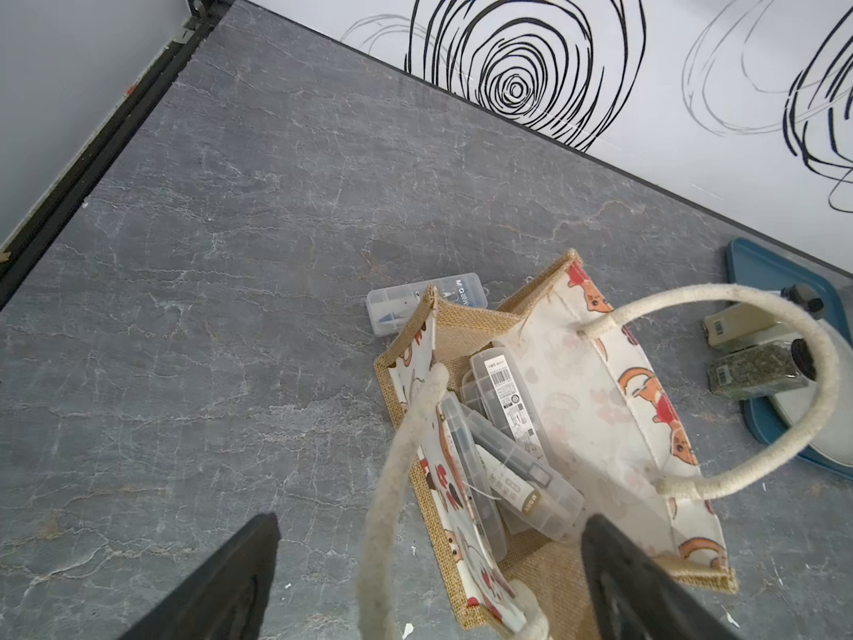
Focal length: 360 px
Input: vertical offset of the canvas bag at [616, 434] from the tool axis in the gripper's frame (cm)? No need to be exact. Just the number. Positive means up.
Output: -11
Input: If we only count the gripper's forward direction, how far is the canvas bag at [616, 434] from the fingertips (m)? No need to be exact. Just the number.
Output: 0.15
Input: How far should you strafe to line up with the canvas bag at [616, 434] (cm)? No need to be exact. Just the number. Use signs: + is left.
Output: -14
